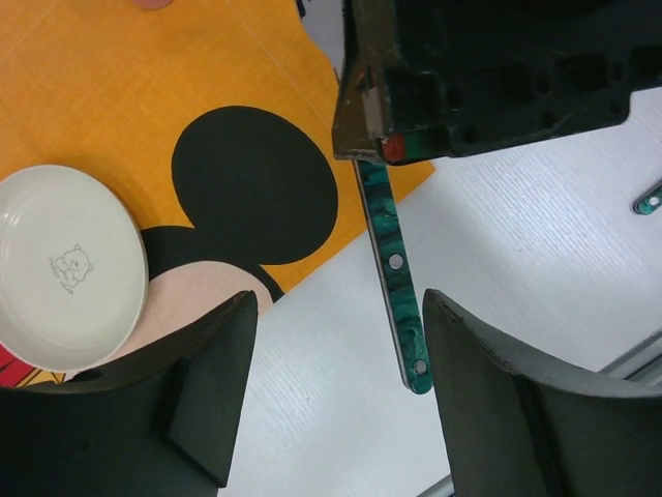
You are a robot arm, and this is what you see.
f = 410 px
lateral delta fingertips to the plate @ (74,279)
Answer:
About 26.6 cm left.
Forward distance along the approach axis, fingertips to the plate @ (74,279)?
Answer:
Around 15.3 cm forward.
